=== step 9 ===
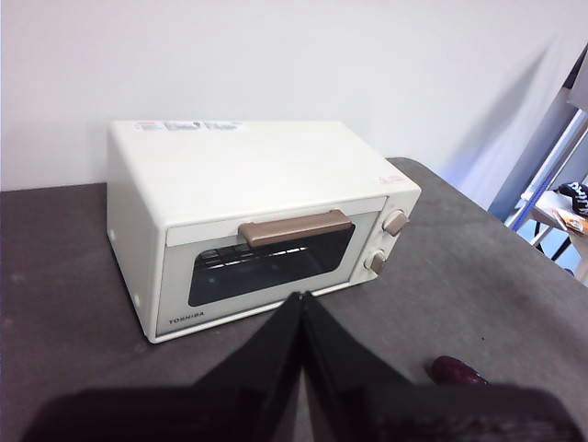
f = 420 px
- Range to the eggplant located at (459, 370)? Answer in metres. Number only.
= 0.551
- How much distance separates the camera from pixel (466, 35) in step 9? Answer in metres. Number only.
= 1.021
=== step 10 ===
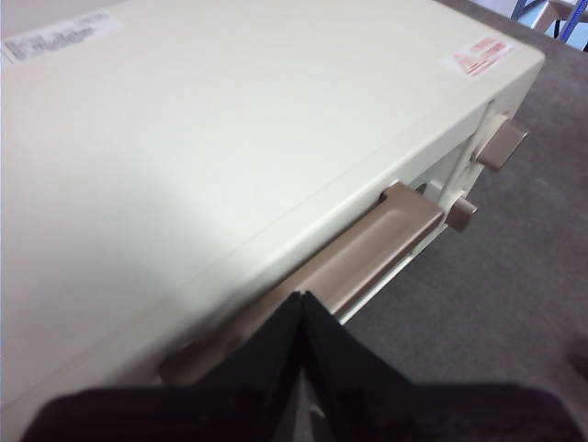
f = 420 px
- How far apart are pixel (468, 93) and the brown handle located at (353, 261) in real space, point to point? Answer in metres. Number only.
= 0.121
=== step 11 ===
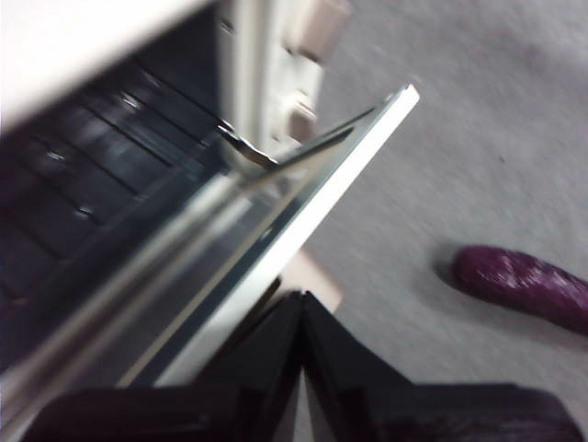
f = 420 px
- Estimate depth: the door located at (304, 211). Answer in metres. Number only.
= 0.113
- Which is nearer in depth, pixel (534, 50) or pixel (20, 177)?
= pixel (20, 177)
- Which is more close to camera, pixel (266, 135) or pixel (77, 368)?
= pixel (77, 368)
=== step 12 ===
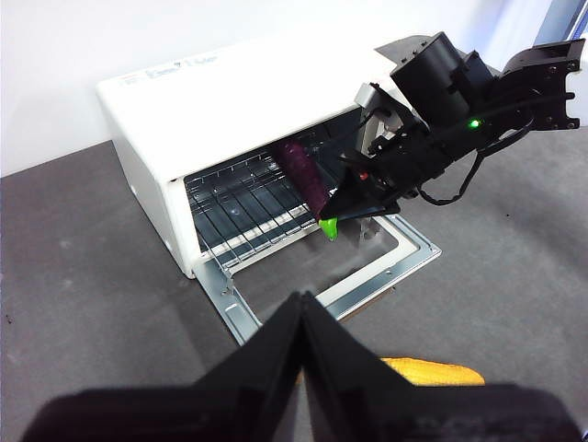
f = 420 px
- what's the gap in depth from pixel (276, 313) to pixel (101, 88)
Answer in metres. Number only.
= 0.391
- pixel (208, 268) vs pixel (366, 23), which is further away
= pixel (366, 23)
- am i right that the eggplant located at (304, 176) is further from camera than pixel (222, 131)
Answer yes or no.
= Yes.
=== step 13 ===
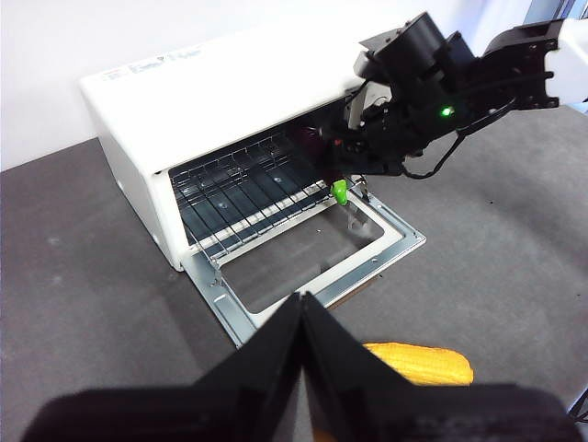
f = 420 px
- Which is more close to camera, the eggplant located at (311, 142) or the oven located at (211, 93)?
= oven
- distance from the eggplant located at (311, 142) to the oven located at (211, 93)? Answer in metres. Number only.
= 0.159
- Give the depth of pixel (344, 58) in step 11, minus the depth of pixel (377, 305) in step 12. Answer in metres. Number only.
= -0.120
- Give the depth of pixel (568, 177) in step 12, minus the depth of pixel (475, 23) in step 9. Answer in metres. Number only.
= -0.274
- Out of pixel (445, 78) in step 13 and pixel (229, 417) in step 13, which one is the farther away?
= pixel (445, 78) in step 13
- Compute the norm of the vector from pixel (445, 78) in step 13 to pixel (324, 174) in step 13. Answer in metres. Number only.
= 0.223
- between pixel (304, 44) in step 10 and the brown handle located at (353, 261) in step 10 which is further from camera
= pixel (304, 44) in step 10
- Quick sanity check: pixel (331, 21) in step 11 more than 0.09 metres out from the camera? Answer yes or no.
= Yes.
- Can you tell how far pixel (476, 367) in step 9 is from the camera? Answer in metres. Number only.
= 0.617
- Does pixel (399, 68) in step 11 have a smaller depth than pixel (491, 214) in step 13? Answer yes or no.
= Yes.
